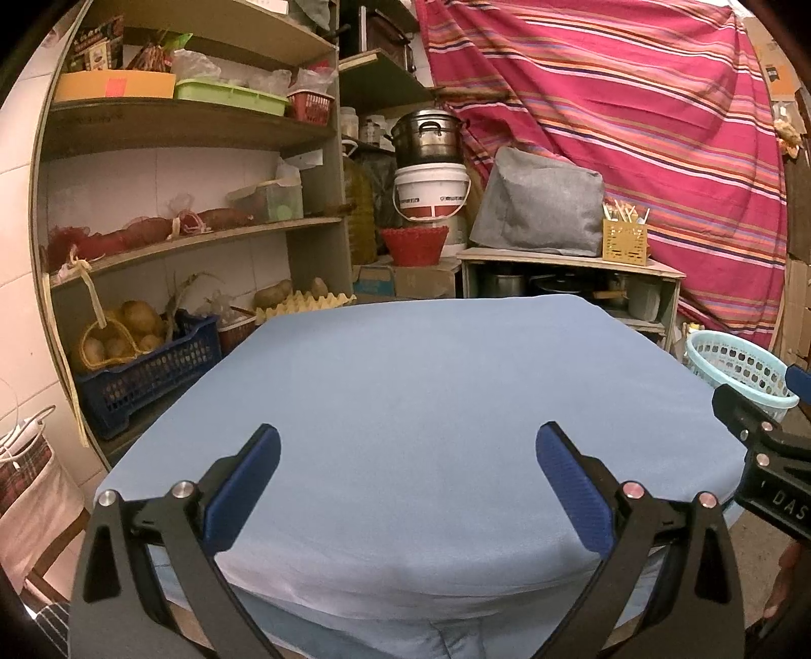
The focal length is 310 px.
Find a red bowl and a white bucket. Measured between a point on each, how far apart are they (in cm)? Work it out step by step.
Red bowl: at (415, 246), depth ≈ 96.2 cm
White bucket: at (432, 190), depth ≈ 107.4 cm
Gap in the image plane ≈ 26.2 cm
Depth gap = 107.4 - 96.2 = 11.2 cm
Distance = √(gap in the image plane² + depth gap²) = √(26.2² + 11.2²) = 28.5 cm
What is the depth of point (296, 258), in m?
1.061
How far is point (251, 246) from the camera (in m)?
0.906
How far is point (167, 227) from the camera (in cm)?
47.2
